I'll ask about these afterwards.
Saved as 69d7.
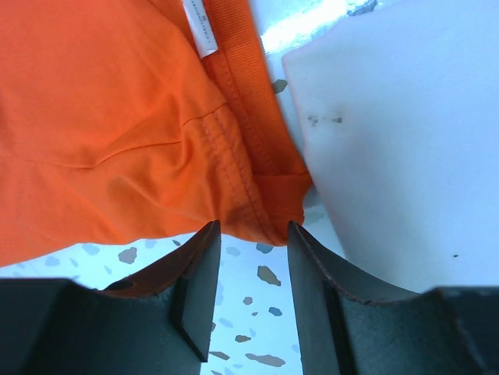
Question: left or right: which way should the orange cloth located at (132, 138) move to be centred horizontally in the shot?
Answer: Right

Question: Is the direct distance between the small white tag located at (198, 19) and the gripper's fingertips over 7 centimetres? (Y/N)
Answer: Y

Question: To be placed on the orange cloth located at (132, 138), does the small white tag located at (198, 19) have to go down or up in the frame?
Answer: Down

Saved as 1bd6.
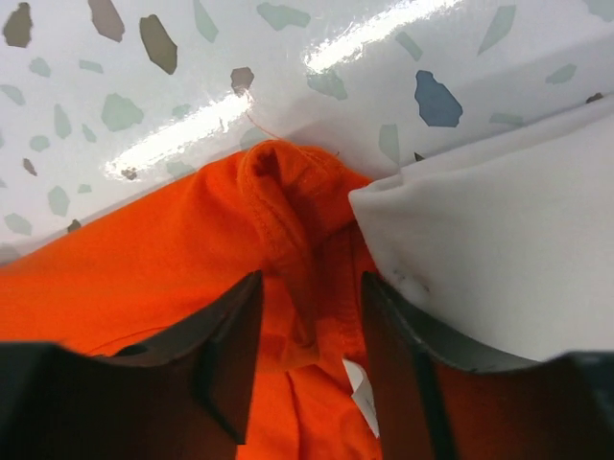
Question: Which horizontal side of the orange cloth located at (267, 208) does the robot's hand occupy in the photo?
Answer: Right

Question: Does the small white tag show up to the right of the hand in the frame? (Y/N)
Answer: Y

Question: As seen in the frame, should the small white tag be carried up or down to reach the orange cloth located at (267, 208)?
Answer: Up

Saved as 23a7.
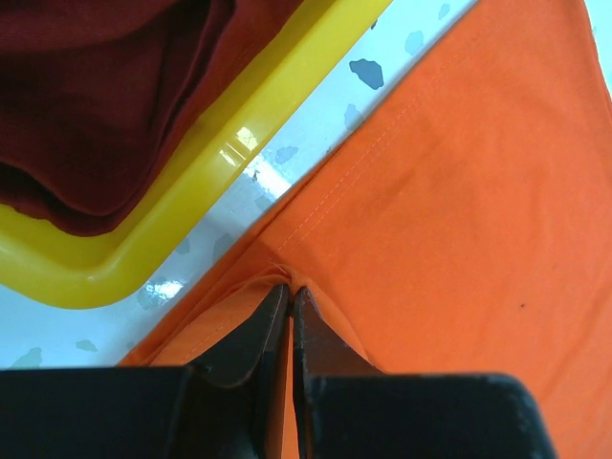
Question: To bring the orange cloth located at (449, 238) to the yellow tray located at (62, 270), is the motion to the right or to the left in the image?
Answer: Left

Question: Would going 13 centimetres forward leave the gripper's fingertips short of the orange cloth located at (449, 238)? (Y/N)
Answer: N

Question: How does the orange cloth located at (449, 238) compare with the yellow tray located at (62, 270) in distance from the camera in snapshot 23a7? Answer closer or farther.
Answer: Farther

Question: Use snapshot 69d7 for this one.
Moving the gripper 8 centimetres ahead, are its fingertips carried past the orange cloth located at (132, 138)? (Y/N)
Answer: Y

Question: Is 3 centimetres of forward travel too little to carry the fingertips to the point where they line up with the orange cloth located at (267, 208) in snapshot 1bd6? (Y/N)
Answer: N

